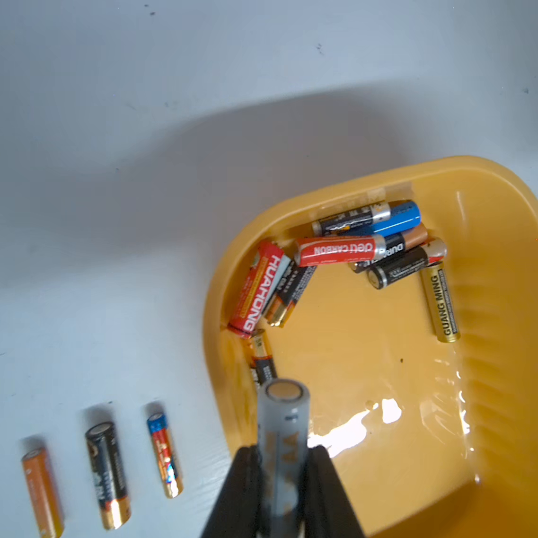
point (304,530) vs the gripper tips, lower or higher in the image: lower
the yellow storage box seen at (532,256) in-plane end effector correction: right by 12 cm, then up by 3 cm
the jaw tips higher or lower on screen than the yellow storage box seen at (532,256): lower
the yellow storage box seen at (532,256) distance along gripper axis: 8 cm
